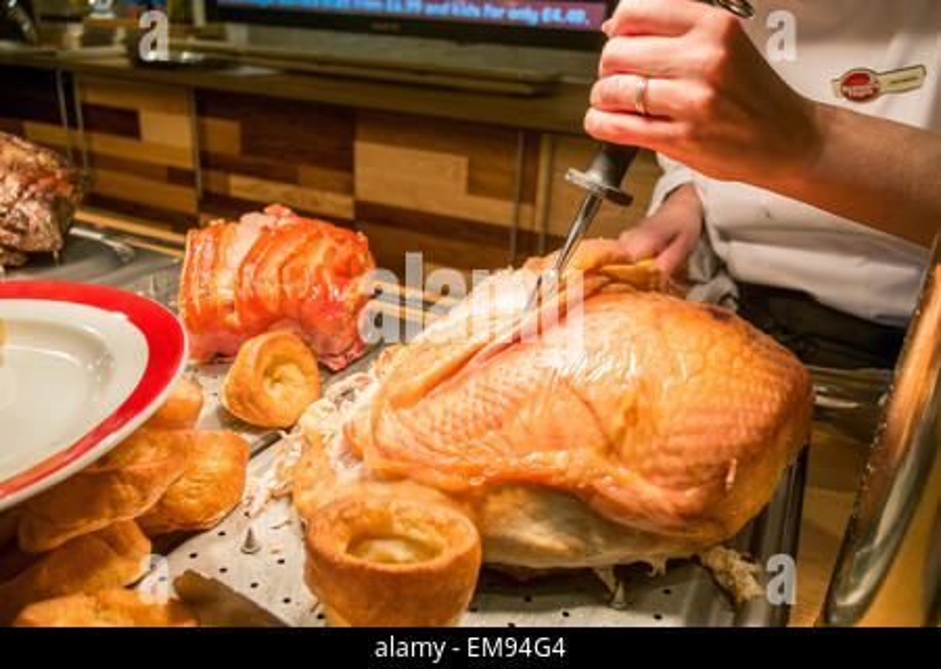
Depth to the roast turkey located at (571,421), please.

67.3 centimetres.

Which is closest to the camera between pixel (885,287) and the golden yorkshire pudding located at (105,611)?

The golden yorkshire pudding located at (105,611).

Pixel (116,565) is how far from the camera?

63.3 centimetres.

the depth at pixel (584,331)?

70.3 centimetres.

